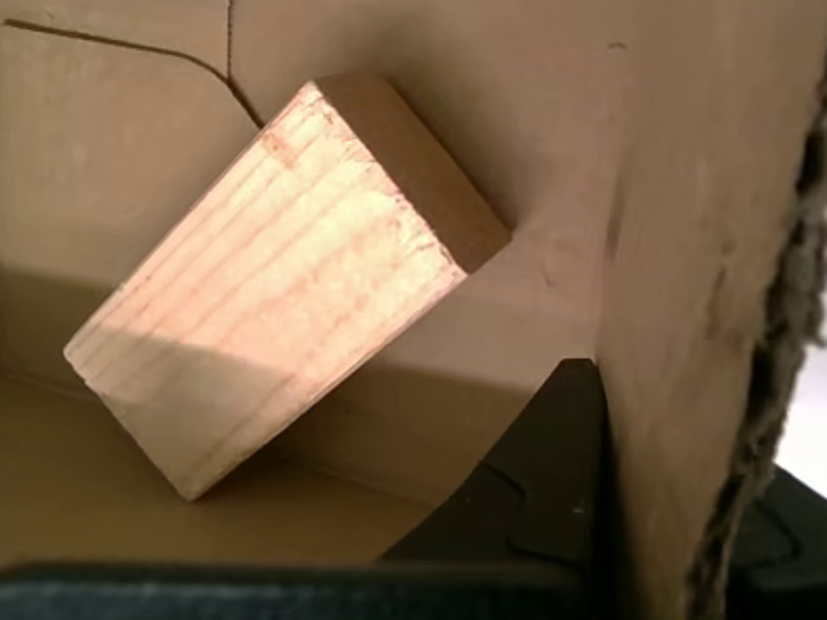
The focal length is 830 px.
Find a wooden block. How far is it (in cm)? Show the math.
Location: (344, 222)
Endpoints: (207, 197), (351, 368)
Span in pixels = √((351 - 207)² + (368 - 197)²) = 224 px
Physical span ≈ 5.8 cm
Distance from the camera = focal length × physical span / span in pixels = 830 × 5.8 / 224 = 21.5 cm
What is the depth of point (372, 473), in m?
0.273
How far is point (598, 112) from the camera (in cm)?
21.9
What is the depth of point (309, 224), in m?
0.208
